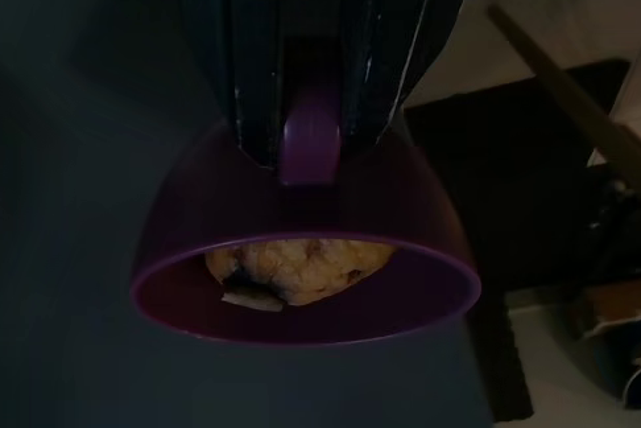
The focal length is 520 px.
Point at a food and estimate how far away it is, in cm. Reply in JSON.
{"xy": [265, 275], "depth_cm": 16.1}
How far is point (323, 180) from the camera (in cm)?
9.9
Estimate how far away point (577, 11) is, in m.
1.047
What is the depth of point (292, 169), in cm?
9.7
